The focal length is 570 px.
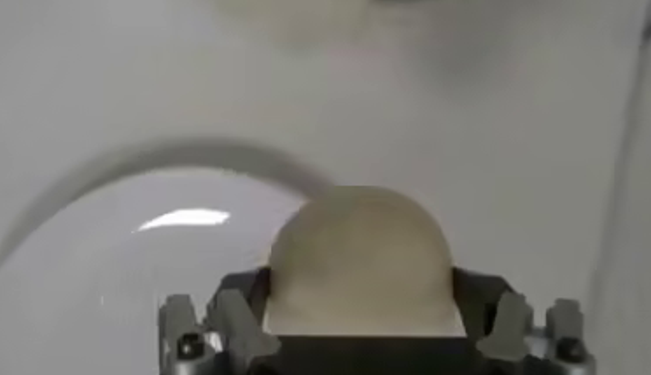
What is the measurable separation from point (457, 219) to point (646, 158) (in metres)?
0.199

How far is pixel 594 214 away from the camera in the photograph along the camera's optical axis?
523 mm

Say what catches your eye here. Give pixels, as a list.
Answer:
- baozi (357,260)

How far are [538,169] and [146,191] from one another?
335 millimetres

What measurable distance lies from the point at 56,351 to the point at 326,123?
265mm

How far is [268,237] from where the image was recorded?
0.454 m

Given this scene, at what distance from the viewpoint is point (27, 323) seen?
1.386 feet

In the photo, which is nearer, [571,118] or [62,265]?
[62,265]

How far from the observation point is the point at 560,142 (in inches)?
20.23

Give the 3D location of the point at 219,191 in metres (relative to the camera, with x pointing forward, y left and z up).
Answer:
(0.440, 0.080, -0.003)

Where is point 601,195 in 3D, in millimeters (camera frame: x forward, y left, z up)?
(524, -254, -7)

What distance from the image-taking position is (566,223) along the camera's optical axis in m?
0.518

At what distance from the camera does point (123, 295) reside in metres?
0.440

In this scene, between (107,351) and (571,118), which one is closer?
(107,351)

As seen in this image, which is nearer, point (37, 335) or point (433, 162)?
point (37, 335)

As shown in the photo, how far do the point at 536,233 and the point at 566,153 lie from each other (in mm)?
78

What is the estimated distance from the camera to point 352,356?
158 millimetres

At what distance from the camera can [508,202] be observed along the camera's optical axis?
0.506m
